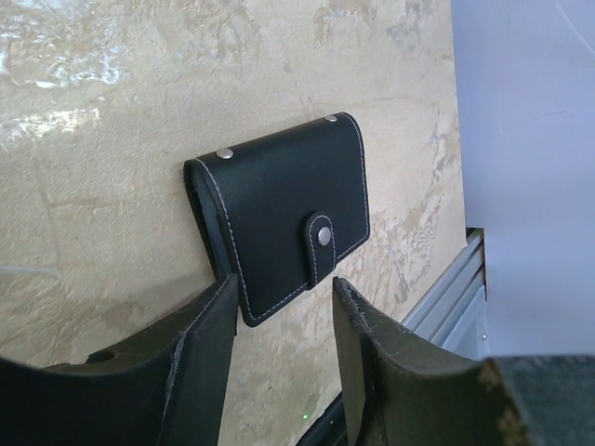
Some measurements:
Query: Is the gripper's aim off the silver snap located at (x=325, y=234) by no more than 2 inches?
Result: yep
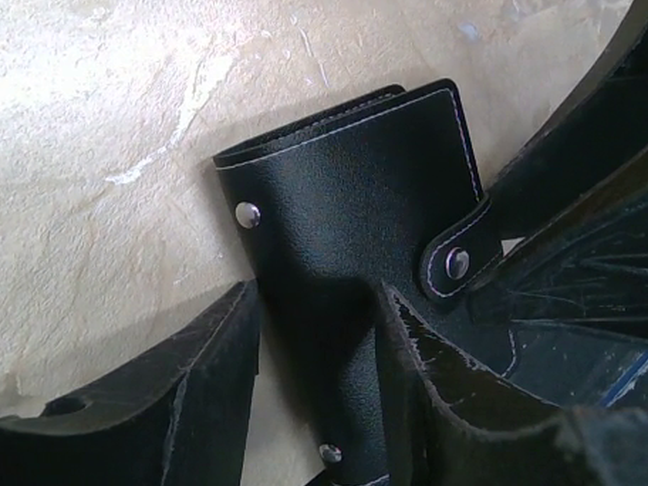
Query: Is the gripper's aim off the silver snap located at (x=456, y=259) by no more than 1 inch?
Result: nope
